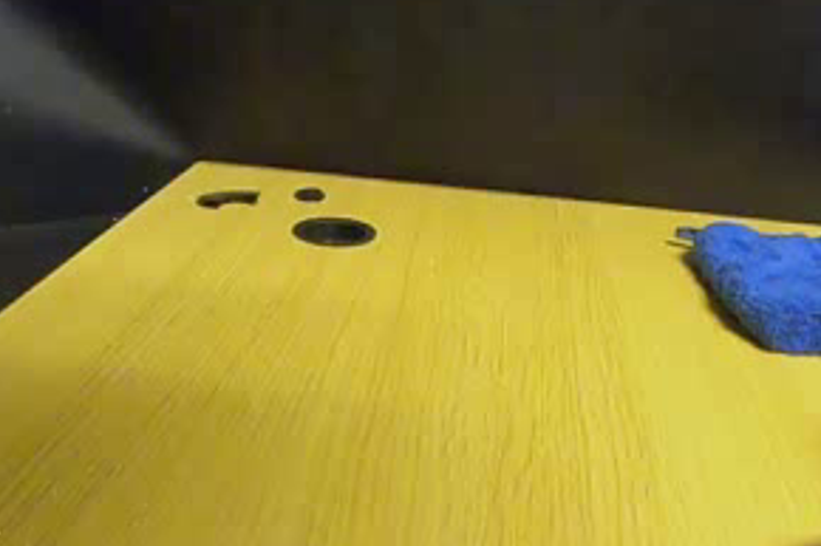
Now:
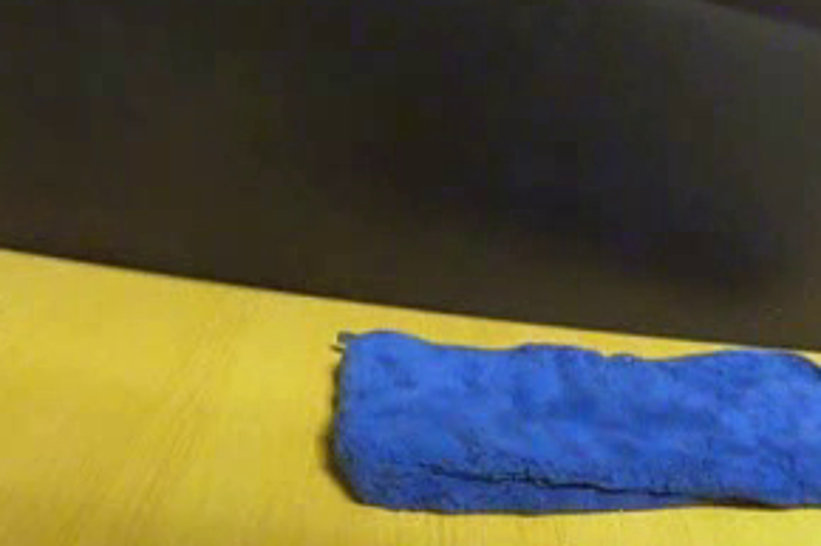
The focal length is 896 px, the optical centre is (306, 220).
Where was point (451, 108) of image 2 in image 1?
[770, 38]
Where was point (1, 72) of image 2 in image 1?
[374, 7]
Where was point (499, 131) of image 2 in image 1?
[806, 57]
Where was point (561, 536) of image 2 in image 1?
out of view
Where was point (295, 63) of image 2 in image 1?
out of view
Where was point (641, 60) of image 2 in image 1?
out of view
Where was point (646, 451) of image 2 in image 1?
out of view
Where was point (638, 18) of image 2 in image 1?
out of view
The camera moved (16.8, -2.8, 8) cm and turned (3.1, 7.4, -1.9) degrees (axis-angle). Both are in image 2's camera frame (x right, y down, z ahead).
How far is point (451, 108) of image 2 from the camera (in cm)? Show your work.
In image 1: (770, 38)
Lens distortion: too large to triangulate
Depth: about 52.4 cm
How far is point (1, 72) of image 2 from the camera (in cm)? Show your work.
In image 1: (374, 7)
Lens distortion: too large to triangulate
Depth: about 54.3 cm
